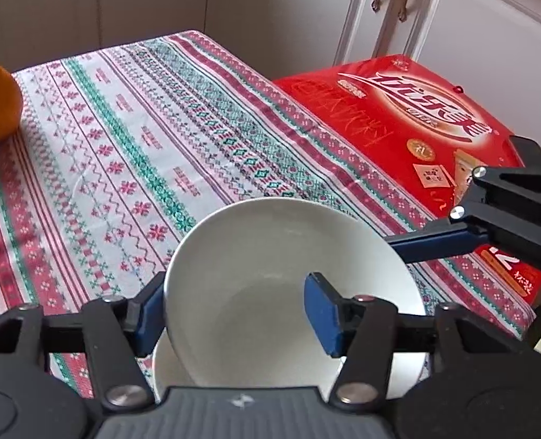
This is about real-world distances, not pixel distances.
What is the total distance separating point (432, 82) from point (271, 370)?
601 mm

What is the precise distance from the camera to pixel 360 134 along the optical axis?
458mm

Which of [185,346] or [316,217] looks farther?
[316,217]

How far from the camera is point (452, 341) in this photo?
82 millimetres

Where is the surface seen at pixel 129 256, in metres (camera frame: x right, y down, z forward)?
(-0.106, 0.029, 0.282)

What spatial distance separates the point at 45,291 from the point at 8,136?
0.195 metres

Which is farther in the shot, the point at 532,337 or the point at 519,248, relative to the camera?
the point at 532,337

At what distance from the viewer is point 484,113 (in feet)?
1.904

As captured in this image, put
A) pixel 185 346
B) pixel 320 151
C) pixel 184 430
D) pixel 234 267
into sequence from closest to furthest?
pixel 184 430, pixel 185 346, pixel 234 267, pixel 320 151

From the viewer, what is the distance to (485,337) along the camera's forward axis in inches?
3.25

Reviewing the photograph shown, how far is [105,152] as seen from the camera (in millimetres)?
347

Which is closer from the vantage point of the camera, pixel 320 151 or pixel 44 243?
pixel 44 243

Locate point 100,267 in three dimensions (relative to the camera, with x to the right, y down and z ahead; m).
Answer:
(-0.125, 0.038, 0.270)

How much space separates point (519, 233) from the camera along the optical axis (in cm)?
14.5

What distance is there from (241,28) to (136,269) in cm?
101.1

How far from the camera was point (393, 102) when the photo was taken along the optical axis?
1.727 feet

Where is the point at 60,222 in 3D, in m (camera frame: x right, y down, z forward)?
(-0.170, 0.005, 0.285)

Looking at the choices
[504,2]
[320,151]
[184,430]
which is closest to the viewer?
[184,430]

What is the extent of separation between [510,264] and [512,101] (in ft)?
1.403

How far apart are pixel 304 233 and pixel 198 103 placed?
28.9cm

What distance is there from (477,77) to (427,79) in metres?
0.155

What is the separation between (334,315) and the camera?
11.8 cm

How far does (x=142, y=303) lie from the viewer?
115 mm
